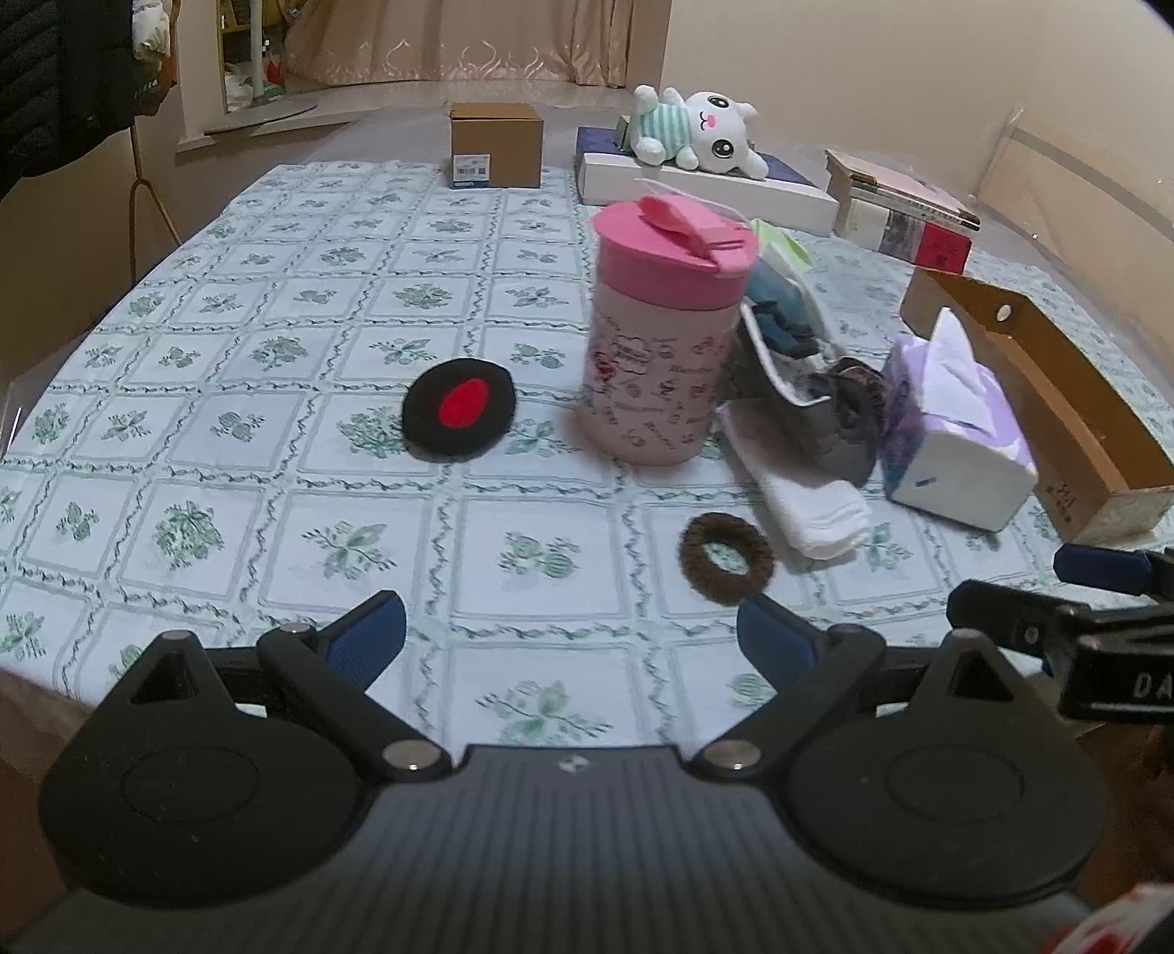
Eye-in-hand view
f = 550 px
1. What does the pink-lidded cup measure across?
around 7.7cm
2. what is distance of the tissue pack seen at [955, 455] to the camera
around 27.7cm
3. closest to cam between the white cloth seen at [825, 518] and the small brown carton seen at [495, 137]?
the white cloth
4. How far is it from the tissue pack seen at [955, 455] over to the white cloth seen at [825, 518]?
around 10.4cm
